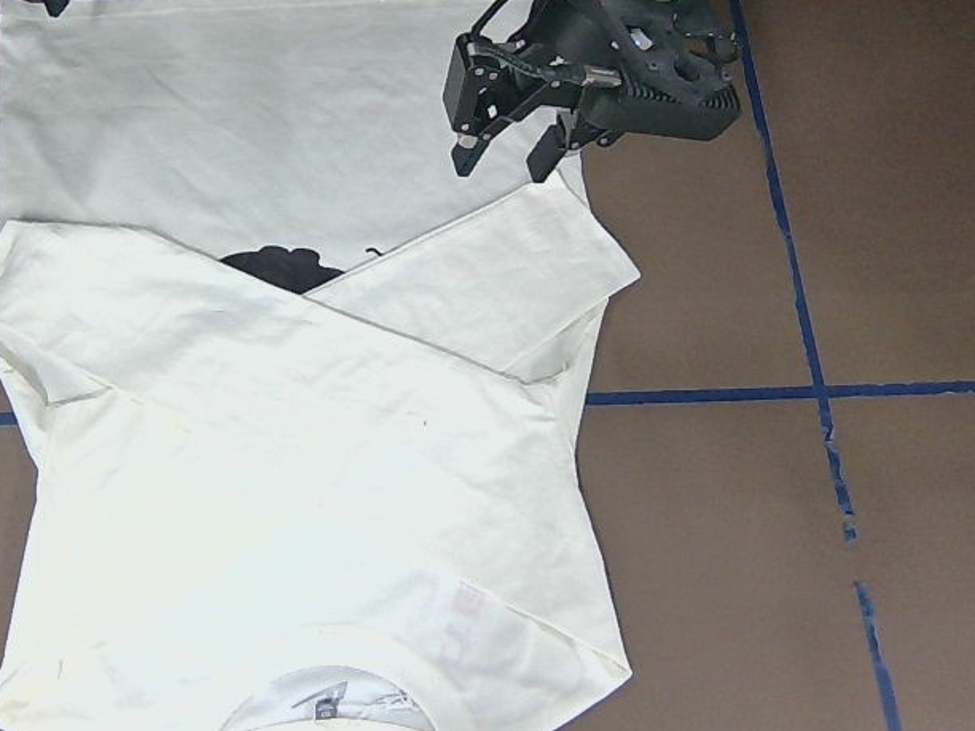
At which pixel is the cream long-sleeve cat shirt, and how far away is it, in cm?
(293, 443), 81.6 cm
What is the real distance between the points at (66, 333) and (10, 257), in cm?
7.6
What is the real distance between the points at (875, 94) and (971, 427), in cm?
30.4
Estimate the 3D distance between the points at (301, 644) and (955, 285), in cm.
59.7
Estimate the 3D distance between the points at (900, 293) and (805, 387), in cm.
12.4
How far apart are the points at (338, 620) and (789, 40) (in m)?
0.650
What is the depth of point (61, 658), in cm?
74.1
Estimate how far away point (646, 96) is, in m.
0.549
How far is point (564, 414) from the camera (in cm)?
82.9
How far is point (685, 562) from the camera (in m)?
0.800
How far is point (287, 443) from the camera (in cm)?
81.8
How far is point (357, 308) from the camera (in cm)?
86.5
